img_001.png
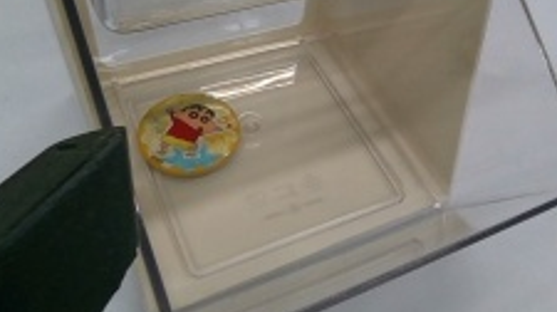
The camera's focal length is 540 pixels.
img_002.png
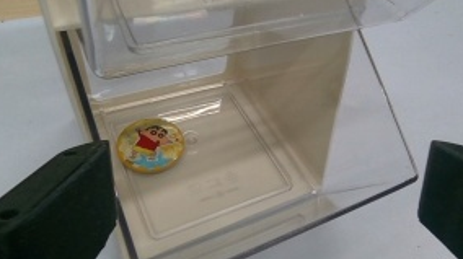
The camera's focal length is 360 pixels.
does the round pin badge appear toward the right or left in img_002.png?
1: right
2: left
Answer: 2
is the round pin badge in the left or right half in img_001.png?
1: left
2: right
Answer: 1
